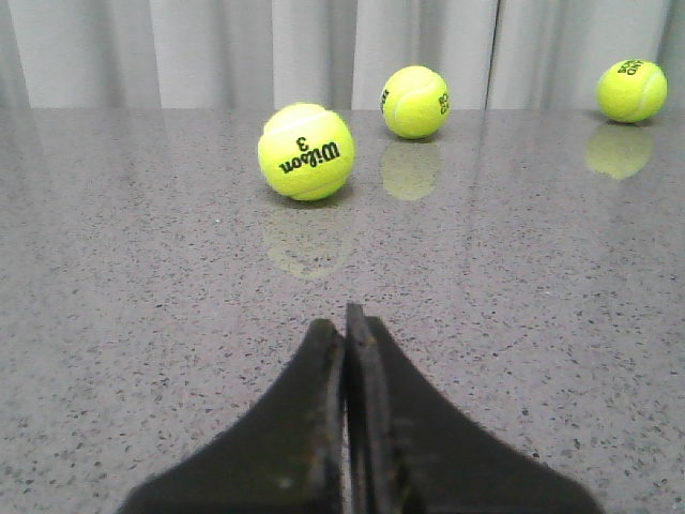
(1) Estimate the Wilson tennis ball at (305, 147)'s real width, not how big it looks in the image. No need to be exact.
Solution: About 3 inches, judging by the image.
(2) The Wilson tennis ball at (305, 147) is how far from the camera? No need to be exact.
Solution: Roughly 14 inches from the viewpoint.
